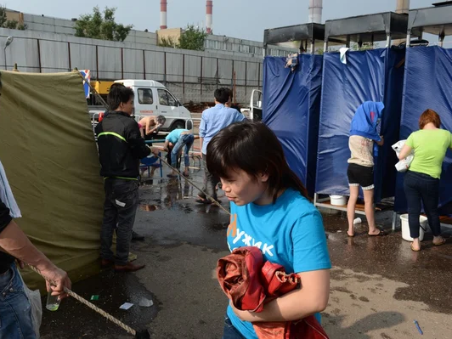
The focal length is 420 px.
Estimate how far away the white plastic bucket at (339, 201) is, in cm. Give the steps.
Endpoints: (329, 200), (346, 201)
Actual span: about 26.7 cm
Span in pixels = sqrt((346 - 329)^2 + (201 - 200)^2) = 17 px
Depth = focal length * actual span / span in pixels = 420 * 26.7 / 17 = 659.6 cm
